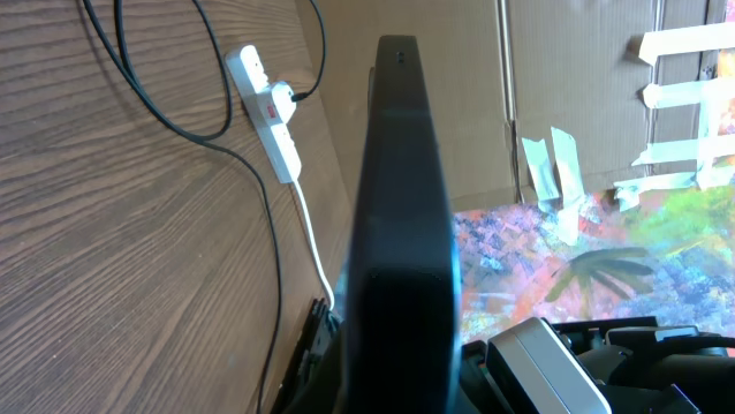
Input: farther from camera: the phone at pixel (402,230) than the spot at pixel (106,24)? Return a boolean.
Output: false
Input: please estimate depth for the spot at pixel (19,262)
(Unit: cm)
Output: Depth: 22.1cm.
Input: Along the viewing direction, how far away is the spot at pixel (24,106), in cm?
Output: Its depth is about 23.9cm.
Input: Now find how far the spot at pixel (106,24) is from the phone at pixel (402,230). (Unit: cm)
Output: Best guess: 37.5cm.
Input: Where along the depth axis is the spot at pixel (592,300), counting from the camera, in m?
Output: That's 1.052m.
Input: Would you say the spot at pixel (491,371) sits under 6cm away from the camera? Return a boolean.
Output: false
